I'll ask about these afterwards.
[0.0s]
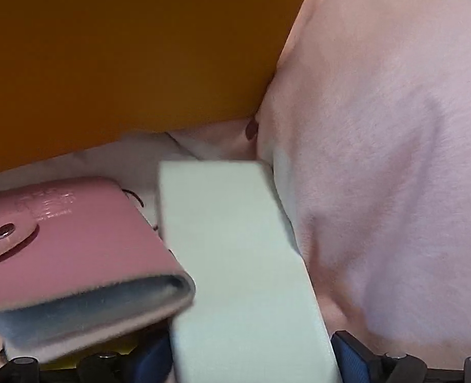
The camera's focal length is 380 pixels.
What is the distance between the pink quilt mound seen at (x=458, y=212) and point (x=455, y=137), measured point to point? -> ~1.1in
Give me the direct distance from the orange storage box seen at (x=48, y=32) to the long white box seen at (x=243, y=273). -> ~4.4in
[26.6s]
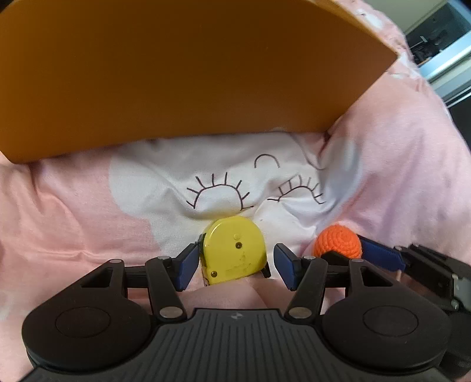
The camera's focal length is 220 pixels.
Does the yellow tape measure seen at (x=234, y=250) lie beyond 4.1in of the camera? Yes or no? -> yes
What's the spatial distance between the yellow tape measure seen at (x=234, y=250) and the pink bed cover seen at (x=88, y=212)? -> ~4.1in
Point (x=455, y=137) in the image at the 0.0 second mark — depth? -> ~4.7in
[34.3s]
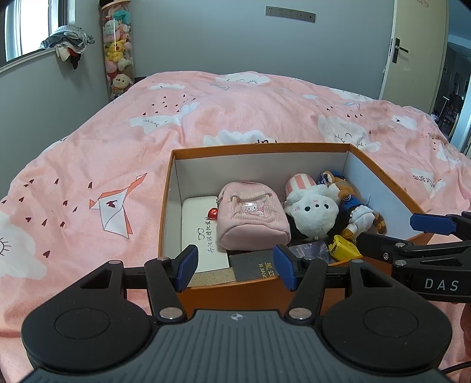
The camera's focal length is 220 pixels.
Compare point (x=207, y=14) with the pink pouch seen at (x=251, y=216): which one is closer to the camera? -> the pink pouch seen at (x=251, y=216)
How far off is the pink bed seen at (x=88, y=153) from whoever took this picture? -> ~16.6in
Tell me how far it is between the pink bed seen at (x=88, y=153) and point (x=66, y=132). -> ~49.0in
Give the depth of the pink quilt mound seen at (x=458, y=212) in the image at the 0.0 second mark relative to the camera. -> ~4.6in
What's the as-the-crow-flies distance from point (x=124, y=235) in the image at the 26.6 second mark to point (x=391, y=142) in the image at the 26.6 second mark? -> ~9.1in
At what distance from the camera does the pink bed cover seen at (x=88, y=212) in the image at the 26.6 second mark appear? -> ~4.9in
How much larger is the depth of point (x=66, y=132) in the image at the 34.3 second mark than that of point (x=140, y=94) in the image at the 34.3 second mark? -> ~17.8in
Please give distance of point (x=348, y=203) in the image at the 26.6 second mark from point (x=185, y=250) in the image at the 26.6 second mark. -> ~6.0in
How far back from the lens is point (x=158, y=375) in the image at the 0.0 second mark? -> ~4.1in
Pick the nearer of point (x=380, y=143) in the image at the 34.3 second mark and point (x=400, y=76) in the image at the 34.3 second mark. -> point (x=380, y=143) in the image at the 34.3 second mark
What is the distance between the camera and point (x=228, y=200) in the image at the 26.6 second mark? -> ~7.1in
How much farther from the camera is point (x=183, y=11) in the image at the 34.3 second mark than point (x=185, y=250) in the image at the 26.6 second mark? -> 47.4in
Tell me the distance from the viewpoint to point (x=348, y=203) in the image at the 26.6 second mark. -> ~7.5in
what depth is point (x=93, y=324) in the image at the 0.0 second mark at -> ~4.3in
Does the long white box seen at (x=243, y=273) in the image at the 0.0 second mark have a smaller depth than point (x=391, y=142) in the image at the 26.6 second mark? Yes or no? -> yes
